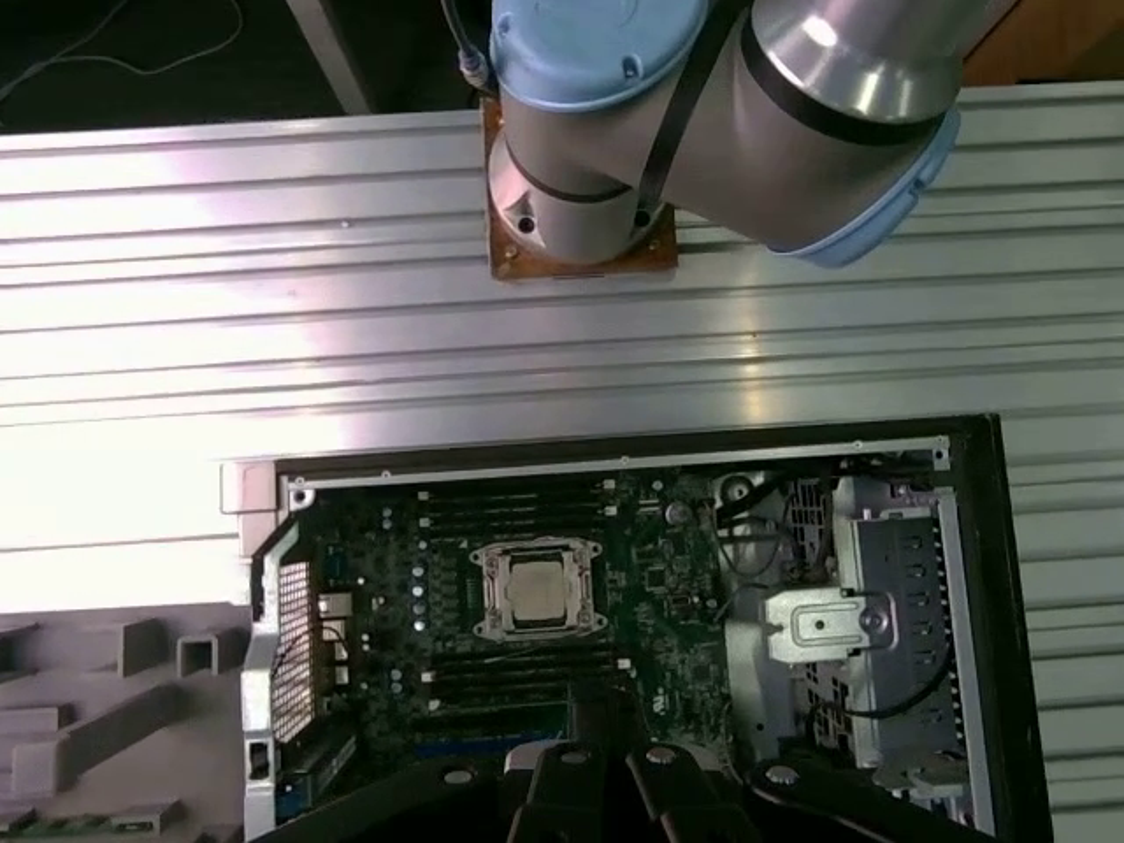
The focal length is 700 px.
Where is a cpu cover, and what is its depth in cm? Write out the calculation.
Pixel: (496, 592)
Opposite edges: (486, 592), (591, 584)
Span in pixels = √((591 - 486)² + (592 - 584)²) = 105 px
Actual span ≈ 8.1 cm
Distance from the camera = focal length × actual span / span in pixels = 700 × 8.1 / 105 = 54.0 cm
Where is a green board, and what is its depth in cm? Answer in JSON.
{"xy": [677, 589], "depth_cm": 54.5}
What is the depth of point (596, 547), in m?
0.55
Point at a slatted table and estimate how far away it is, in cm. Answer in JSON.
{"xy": [353, 264], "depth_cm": 59.2}
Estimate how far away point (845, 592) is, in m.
0.47
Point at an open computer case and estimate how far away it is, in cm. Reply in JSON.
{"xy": [979, 529], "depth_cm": 40.0}
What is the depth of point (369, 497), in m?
0.55
